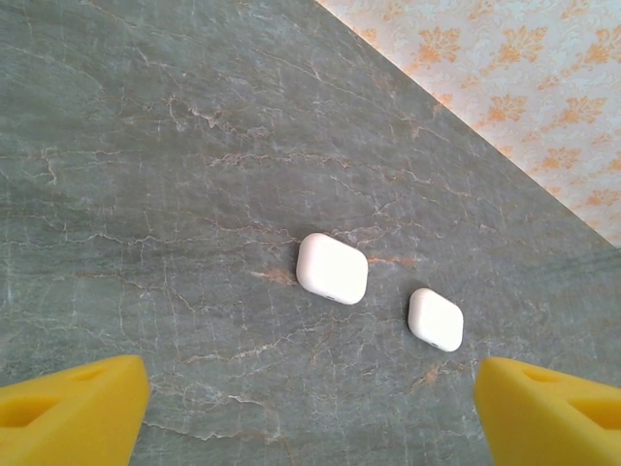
- i need the depth for the surface at (459, 380)
Answer in millimetres. Roughly is fine. Reply in plain English.
- It's 347 millimetres away.
- For this image, determine the depth of the surface at (18, 350). Answer in millimetres. Roughly is fine. Reply in plain English.
- Somewhere near 178 millimetres.
- Along the viewing direction, how far away is the surface at (320, 219)? Answer in millimetres. Roughly is fine. Reply in plain English.
- 312 millimetres from the camera.
- which one is more distant the surface at (396, 448) or the surface at (105, 309)
Reply in plain English.
- The surface at (396, 448), it's more distant.
- More than 90 millimetres between the camera and the surface at (154, 250)? Answer yes or no.
- yes
- Between the surface at (154, 250) and the surface at (18, 350), how far is it? Answer in millimetres. Roughly is fine. Reply in plain English.
- Straight line: 81 millimetres.
- The surface at (524, 140) closer than 250 millimetres to the lens? Answer yes or no.
- no
